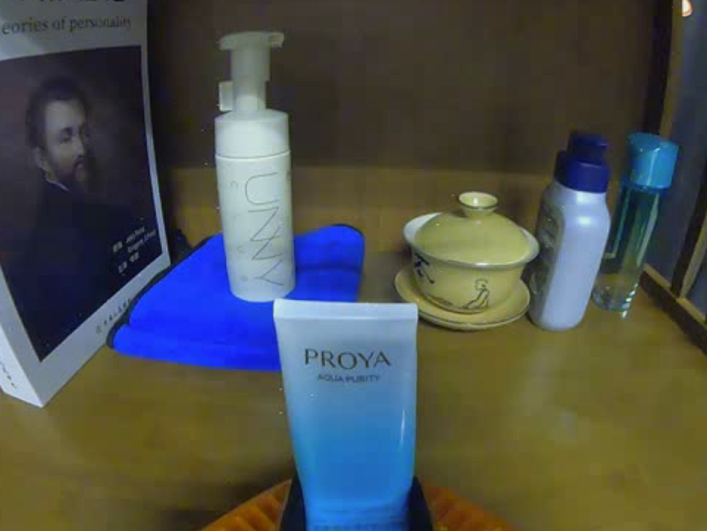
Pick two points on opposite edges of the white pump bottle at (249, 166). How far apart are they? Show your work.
Actual size ≈ 4.1 cm
Edges: (214, 169), (289, 164)
Size in pixels = √((289 - 214)² + (169 - 164)²) = 75 px
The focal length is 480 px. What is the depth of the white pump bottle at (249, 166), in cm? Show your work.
Distance from the camera = focal length · actual size / size in pixels = 480 · 4.1 / 75 = 26.2 cm
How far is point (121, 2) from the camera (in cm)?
20.7
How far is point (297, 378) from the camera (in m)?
0.12
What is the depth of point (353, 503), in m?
0.12
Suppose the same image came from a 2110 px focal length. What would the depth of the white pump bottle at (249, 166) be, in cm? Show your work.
Distance from the camera = focal length · actual size / size in pixels = 2110 · 4.1 / 75 = 115.3 cm
